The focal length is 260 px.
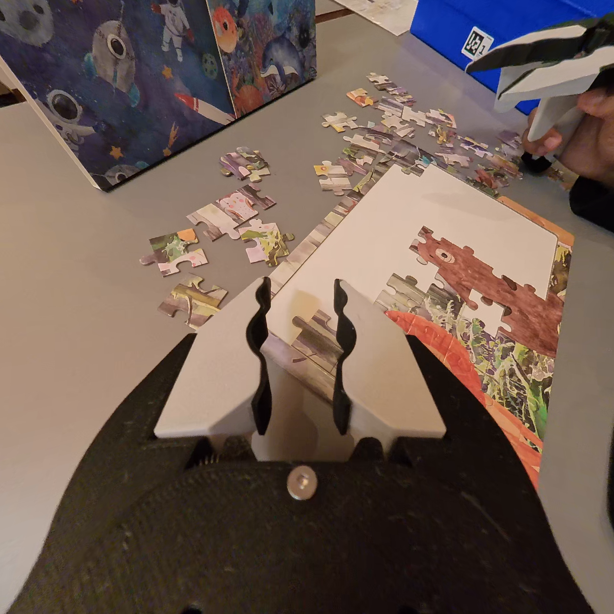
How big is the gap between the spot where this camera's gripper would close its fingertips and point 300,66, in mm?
308

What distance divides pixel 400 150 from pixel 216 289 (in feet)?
0.866

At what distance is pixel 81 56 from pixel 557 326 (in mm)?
395

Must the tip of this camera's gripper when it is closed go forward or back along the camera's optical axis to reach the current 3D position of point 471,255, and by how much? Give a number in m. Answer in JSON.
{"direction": "forward", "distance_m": 0.086}

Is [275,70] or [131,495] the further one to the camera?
[275,70]

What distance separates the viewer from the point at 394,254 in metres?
0.223

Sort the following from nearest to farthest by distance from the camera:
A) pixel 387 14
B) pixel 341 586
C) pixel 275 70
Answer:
1. pixel 341 586
2. pixel 275 70
3. pixel 387 14

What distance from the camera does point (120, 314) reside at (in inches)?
6.36

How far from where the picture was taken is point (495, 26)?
0.371 metres

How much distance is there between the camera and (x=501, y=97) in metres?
0.215

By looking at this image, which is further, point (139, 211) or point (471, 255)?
point (471, 255)

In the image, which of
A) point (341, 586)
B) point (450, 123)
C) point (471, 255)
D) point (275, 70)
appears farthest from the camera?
point (450, 123)

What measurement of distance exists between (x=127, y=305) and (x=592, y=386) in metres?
0.341

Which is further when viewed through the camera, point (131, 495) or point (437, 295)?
point (437, 295)

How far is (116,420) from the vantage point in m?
0.065

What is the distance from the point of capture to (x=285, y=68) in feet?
0.943

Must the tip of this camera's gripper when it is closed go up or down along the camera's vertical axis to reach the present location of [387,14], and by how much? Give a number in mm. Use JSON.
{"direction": "up", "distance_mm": 530}

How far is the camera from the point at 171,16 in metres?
0.187

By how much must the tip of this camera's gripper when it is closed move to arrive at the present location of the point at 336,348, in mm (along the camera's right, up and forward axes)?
(20, -43, 24)

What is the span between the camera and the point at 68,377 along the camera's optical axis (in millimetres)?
142

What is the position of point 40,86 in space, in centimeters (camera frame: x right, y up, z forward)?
(-15.6, 12.9, 15.0)

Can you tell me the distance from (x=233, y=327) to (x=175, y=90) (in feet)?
0.749

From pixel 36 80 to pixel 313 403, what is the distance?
0.248 metres

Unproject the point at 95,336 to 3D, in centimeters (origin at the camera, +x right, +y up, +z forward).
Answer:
(-12.6, -1.8, 15.3)

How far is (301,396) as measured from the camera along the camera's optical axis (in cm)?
15.9

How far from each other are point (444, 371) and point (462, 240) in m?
0.213

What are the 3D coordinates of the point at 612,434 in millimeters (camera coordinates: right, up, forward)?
(217, -90, 183)
